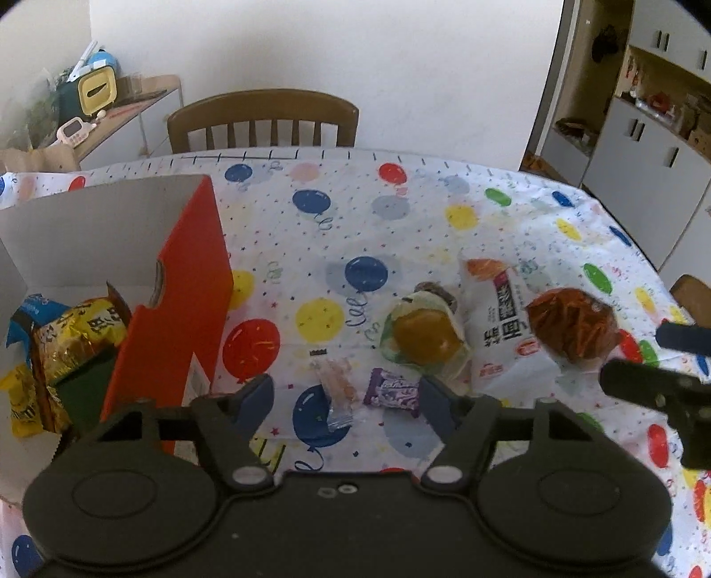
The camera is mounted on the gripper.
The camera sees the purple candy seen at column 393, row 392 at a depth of 21.3 cm.
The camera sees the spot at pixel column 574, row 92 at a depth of 187.6 cm.
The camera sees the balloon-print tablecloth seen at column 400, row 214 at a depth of 35.8 cm.
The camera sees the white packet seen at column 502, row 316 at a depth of 21.6 cm.
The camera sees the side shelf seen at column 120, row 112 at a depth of 59.5 cm.
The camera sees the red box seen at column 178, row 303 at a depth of 15.7 cm.
